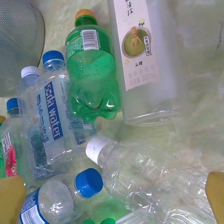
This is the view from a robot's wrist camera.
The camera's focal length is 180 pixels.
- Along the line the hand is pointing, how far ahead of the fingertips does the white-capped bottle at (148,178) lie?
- 4.3cm
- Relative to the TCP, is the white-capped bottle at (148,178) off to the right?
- yes
